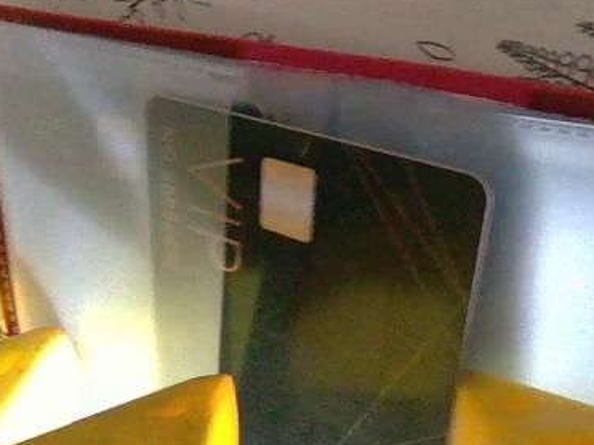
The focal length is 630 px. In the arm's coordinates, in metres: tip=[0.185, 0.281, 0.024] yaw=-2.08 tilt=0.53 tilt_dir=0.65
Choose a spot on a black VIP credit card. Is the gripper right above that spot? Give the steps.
Black VIP credit card: at (340, 247)
Spot straight below the gripper: (348, 396)
Error right in the picture ≈ -0.001 m
Error up in the picture ≈ 0.025 m
Picture right, in the arm's axes = (cos(yaw), sin(yaw)) = (cos(-2.08), sin(-2.08)) = (-0.487, -0.873)
Picture up, in the arm's axes = (-sin(yaw), cos(yaw)) = (0.873, -0.487)
Move = error right · picture right + error up · picture up = -0.001 · (-0.487, -0.873) + 0.025 · (0.873, -0.487) = (0.022, -0.011) m
New position = tip + move = (0.185, 0.281) + (0.022, -0.011) = (0.207, 0.270) m
Distance to move = √(0.022² + (-0.011)²) = 0.025 m
Lined up (within 0.02 m)? 0.025 ≥ 0.02, so no
